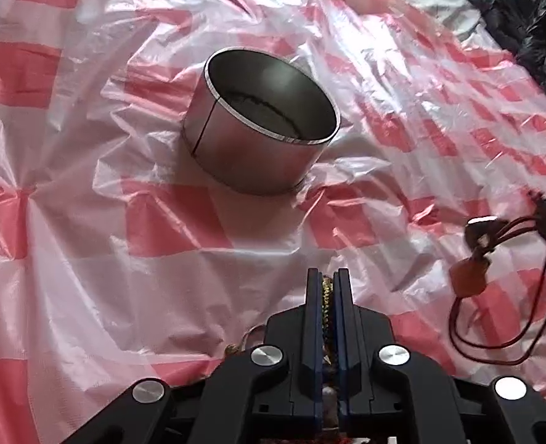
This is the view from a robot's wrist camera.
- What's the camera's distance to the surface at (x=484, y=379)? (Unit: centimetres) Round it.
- 21 centimeters
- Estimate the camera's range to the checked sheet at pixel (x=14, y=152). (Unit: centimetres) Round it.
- 18 centimeters
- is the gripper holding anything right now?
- Doesn't look like it, no object is visible in the jaws
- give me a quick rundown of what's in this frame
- An open metal cup or bowl sits on a shiny, wrinkled sheet with a red and white checked pattern. A dark gripper comes in from the bottom edge. On the right there's a blurry reddish-brown object with a thin dark cable or cord next to it.
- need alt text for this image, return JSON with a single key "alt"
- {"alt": "Wrist camera view of a dark gripper over a crinkled red and white checked sheet with a round metal container on it"}
